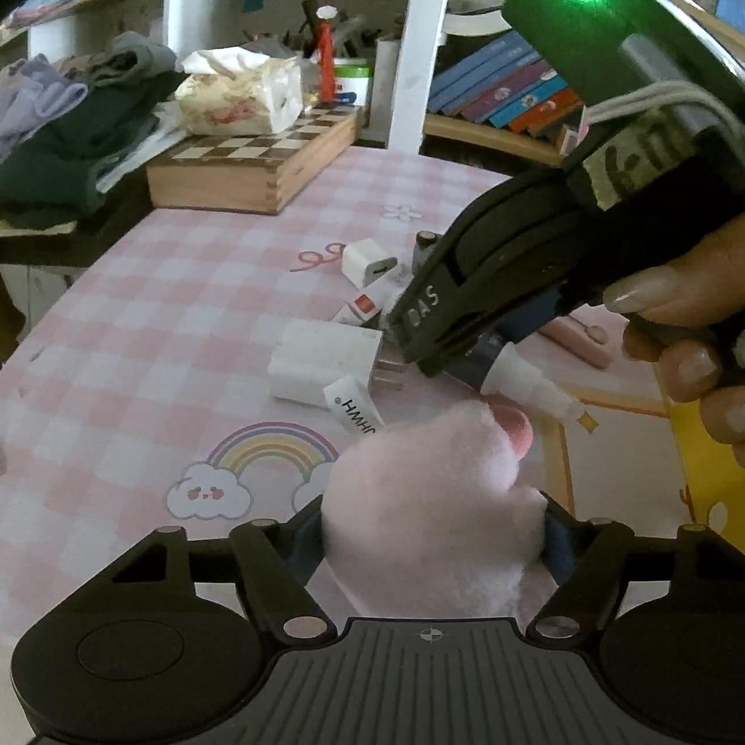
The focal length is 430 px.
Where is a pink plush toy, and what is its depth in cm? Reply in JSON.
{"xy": [432, 490], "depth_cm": 11.1}
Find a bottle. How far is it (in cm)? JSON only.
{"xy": [524, 381], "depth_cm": 21.4}
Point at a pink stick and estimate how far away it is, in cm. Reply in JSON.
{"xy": [576, 335], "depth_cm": 25.8}
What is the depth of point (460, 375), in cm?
21.7
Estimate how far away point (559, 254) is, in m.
0.109
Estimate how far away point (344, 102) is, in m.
0.459
